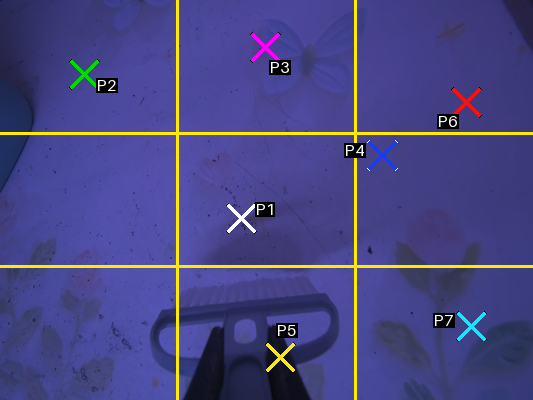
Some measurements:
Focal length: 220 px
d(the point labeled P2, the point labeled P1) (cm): 27.4
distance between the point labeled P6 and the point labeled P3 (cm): 18.7
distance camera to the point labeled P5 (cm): 6.8
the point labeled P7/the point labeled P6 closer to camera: point labeled P7
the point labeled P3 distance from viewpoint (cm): 24.5
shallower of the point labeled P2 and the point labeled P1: point labeled P1
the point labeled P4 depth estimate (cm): 20.9
